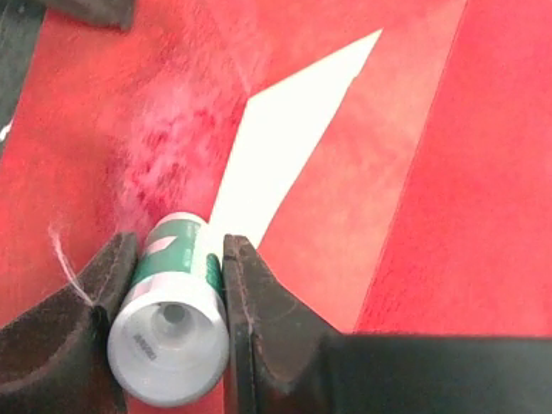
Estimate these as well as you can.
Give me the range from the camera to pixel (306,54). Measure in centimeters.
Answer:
16.9 cm.
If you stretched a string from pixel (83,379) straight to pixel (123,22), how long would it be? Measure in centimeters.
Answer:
10.3 cm.
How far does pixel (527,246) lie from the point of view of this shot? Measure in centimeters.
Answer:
17.2 cm.
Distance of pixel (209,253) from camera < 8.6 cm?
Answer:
No.
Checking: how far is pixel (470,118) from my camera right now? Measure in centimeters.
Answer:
17.8 cm.
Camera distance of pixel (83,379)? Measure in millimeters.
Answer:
80 mm.
